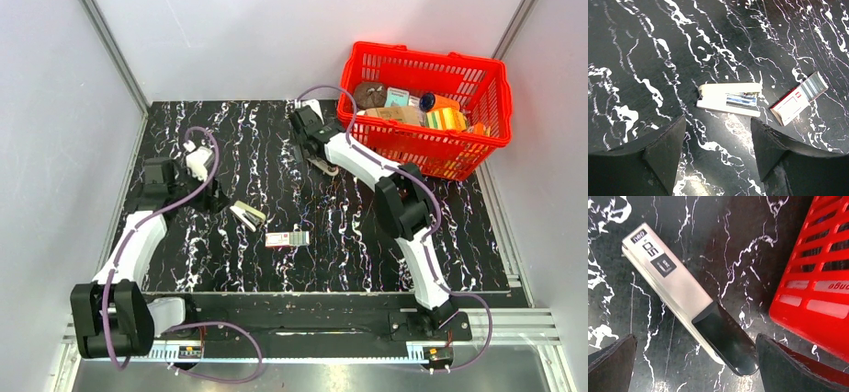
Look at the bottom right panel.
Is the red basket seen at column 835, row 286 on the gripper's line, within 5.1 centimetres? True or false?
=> False
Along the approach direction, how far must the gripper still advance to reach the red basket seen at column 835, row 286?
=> Around 22 millimetres
